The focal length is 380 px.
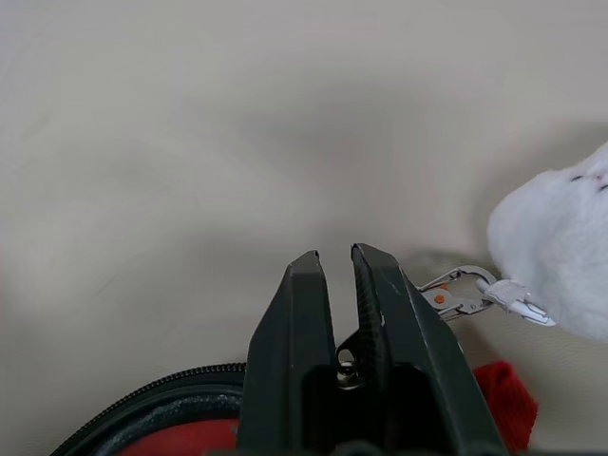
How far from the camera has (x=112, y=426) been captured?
0.341 ft

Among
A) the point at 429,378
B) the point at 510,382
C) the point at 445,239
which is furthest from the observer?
the point at 445,239

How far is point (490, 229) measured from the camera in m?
0.121

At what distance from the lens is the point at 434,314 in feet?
0.231

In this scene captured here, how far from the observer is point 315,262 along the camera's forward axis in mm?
87

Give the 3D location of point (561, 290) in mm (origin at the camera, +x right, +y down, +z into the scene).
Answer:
(68, 16, 96)

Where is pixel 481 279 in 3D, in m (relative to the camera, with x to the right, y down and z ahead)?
(0.057, 0.016, 0.116)

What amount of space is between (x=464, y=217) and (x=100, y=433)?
0.431 ft

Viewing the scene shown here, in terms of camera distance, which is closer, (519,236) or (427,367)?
(427,367)

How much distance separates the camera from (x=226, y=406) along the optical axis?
0.099 m

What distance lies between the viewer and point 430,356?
62mm

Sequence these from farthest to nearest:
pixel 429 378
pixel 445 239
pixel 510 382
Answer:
pixel 445 239
pixel 510 382
pixel 429 378

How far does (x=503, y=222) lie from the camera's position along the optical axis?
0.382ft

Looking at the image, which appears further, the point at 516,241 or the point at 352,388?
the point at 516,241

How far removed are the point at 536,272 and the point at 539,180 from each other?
2.9cm

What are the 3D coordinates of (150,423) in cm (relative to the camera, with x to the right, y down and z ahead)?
(-4.1, 5.4, 10.2)

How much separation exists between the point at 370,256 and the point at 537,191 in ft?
0.204

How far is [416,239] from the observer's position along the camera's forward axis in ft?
0.427

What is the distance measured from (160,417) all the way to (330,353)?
0.224 ft

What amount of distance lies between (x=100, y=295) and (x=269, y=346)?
0.356ft

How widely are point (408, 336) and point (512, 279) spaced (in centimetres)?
6.3

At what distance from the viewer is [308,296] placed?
7.3cm
